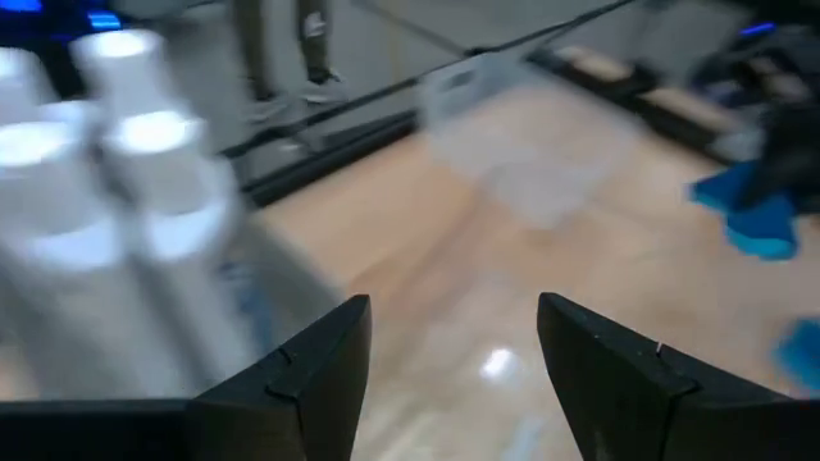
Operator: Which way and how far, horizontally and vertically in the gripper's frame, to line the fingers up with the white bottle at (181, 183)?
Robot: Left: 9.6 cm; up: 2.1 cm
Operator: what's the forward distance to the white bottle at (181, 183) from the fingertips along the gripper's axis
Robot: ~5.2 cm
